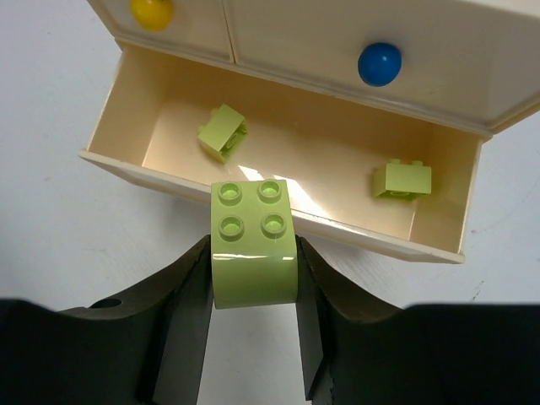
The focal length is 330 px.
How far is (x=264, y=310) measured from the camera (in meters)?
0.325

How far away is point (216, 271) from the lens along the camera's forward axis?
0.389 feet

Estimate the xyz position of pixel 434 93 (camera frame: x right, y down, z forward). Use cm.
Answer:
(8.3, -5.8, 16.6)

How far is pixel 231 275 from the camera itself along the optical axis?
119 millimetres

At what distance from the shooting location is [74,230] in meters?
0.339

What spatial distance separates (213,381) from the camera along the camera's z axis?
31.5 centimetres

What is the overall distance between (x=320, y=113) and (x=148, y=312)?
0.754 ft

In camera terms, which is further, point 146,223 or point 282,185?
point 146,223

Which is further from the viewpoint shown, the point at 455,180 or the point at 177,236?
the point at 177,236

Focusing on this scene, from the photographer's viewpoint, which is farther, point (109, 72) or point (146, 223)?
point (109, 72)

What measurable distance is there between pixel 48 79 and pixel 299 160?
310 millimetres

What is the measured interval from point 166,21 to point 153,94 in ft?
0.327

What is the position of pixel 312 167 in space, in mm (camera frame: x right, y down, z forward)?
(33, -31, 259)

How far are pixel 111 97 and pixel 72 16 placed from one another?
0.271m

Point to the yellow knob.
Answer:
[152, 10]

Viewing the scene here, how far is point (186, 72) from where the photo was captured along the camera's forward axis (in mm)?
271

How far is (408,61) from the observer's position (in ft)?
0.486

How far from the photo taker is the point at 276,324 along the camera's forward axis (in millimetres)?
323
